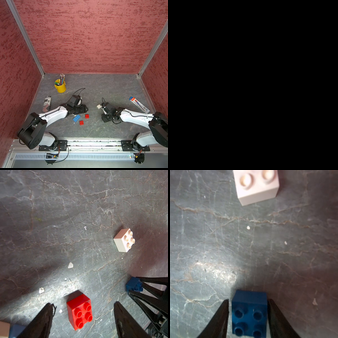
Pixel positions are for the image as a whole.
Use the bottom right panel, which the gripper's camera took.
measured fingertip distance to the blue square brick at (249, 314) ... 1.2 cm
